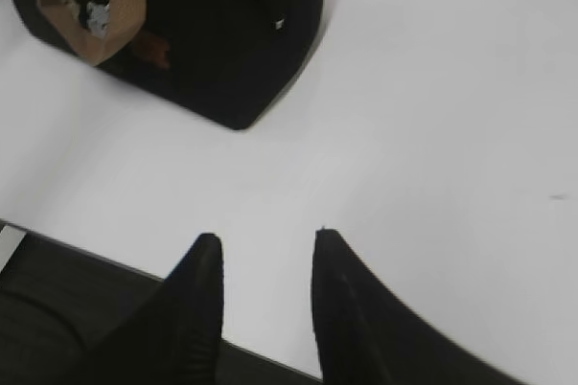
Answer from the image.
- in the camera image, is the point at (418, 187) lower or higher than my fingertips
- higher
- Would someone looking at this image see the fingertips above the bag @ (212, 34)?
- no
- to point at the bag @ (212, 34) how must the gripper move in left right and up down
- left: 3.5 centimetres and up: 2.3 centimetres
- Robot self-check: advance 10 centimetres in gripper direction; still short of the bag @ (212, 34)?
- yes
